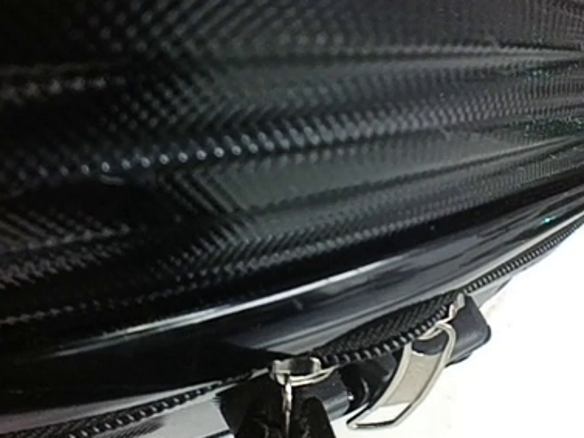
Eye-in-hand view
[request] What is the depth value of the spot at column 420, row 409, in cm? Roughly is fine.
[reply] roughly 21 cm
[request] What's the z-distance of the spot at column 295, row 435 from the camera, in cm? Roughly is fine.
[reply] roughly 8 cm
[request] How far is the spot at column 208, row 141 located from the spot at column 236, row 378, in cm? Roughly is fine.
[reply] roughly 5 cm
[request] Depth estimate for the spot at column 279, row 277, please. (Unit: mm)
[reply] roughly 71 mm
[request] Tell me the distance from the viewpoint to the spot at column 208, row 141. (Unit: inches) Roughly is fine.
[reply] roughly 2 in
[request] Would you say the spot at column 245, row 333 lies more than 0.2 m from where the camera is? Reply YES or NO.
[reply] NO
